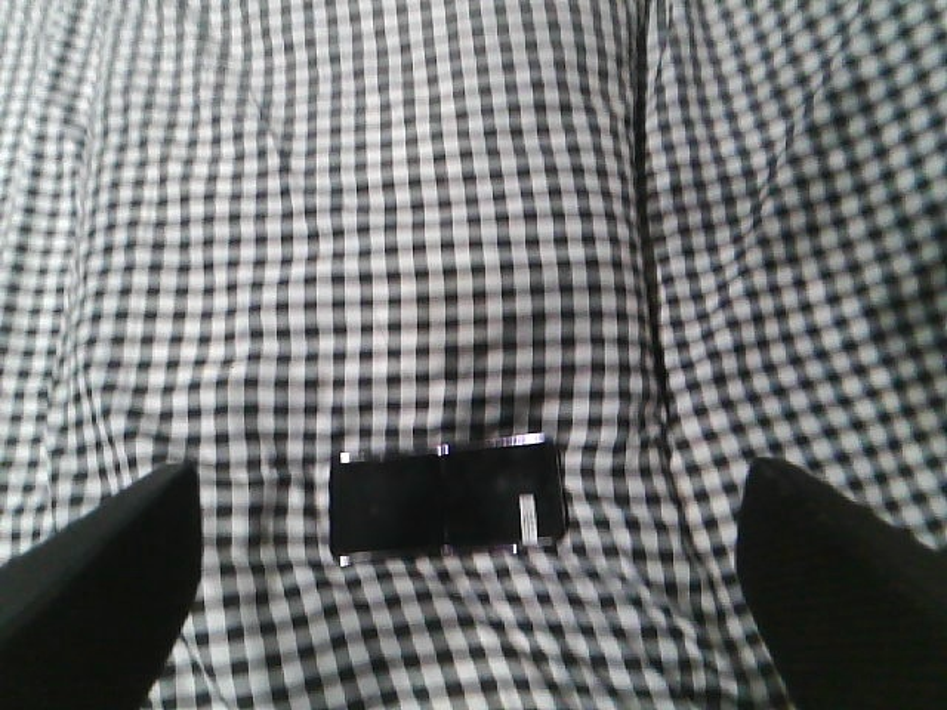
The Euclidean distance from the gripper fingertips to the small white sticker is 41.4 cm.
